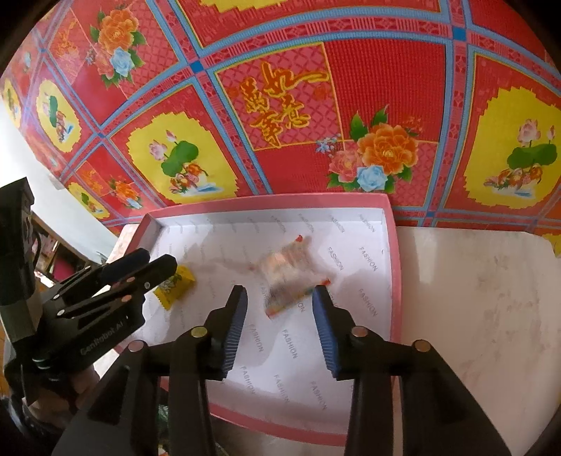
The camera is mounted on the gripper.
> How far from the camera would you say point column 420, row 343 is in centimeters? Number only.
6.3
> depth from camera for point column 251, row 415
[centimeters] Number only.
11.5
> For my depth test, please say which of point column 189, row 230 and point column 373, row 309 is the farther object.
point column 189, row 230
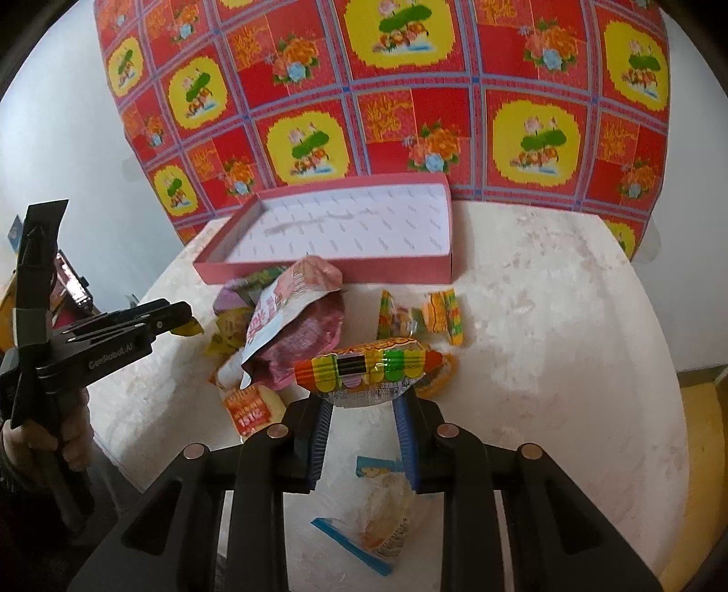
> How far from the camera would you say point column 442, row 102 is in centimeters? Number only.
24.4
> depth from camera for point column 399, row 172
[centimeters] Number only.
32.8
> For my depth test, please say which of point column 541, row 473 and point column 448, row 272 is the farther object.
point column 448, row 272
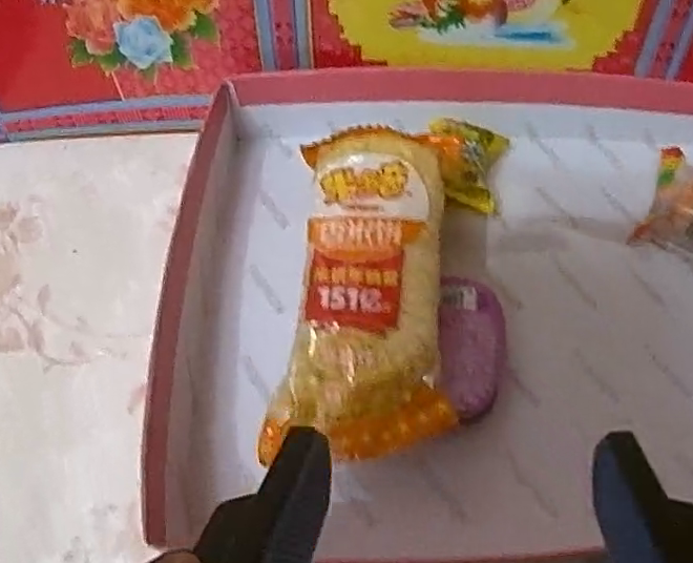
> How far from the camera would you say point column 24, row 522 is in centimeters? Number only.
17.7
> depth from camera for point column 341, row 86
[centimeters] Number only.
23.9
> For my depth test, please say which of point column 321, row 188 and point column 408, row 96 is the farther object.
point column 408, row 96
